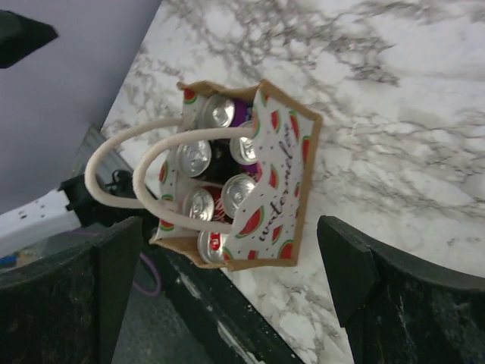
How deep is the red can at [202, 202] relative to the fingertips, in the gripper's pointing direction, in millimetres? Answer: Around 146 mm.
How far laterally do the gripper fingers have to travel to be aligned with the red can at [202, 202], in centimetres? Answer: Left 4.4 cm.
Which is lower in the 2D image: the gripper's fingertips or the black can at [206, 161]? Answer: The gripper's fingertips.
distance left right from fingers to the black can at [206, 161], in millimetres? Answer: Left 34 mm.
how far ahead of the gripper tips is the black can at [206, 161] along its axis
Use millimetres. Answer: Around 162 mm.
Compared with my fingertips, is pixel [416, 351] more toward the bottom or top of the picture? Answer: Bottom.
